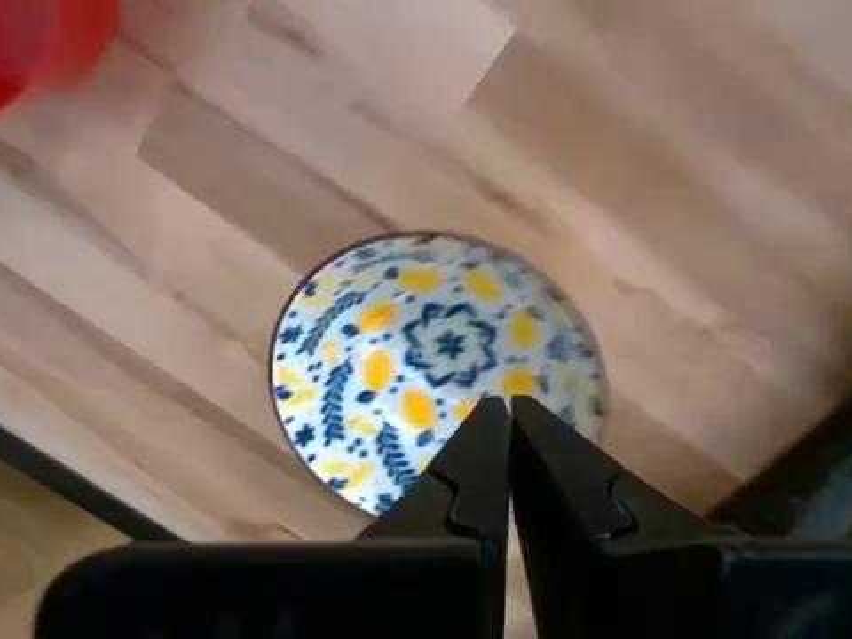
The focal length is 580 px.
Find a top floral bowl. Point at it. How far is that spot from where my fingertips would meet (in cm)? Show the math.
Where the fingertips would meet: pixel (514, 420), depth ≈ 10.9 cm
Top floral bowl: pixel (425, 325), depth ≈ 24.6 cm
Ahead = object depth - fingertip depth = 24.6 - 10.9 = 13.7 cm
Right of the fingertips ≈ -2.5 cm
Down from the fingertips ≈ -1.7 cm
Straight-line distance = √(ahead² + right² + down²) = √(13.7² + (-2.5)² + (-1.7)²) = 14.0 cm
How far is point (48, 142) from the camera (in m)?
0.247
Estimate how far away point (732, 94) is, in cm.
20.6
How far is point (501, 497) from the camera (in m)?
0.067
